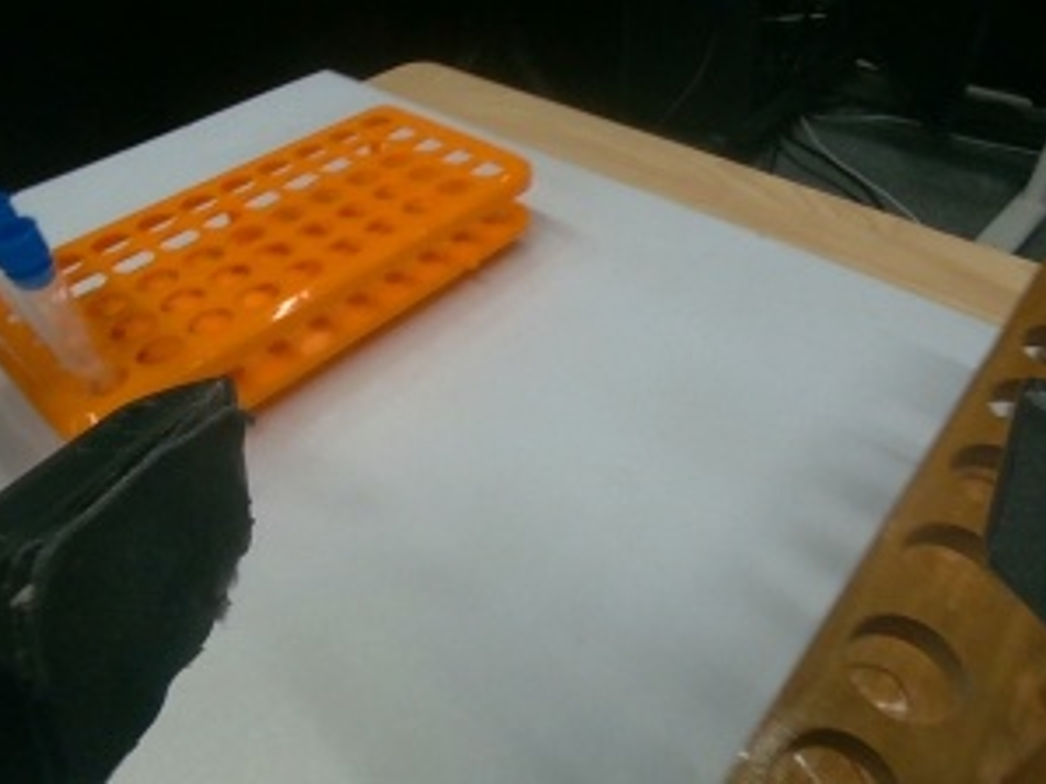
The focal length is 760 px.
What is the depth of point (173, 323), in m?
0.302
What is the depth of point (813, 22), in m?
1.720
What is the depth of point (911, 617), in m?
0.156
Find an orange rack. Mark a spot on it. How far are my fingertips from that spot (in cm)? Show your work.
Where the fingertips would meet: pixel (597, 407), depth ~ 11.2 cm
Orange rack: pixel (232, 285), depth ~ 32.9 cm
Forward = object depth - fingertip depth = 32.9 - 11.2 = 21.7 cm
Right of the fingertips ~ -14.1 cm
Down from the fingertips ~ -4.0 cm
Distance = sqrt(forward**2 + right**2 + down**2) = sqrt(21.7**2 + (-14.1)**2 + (-4.0)**2) = 26.2 cm
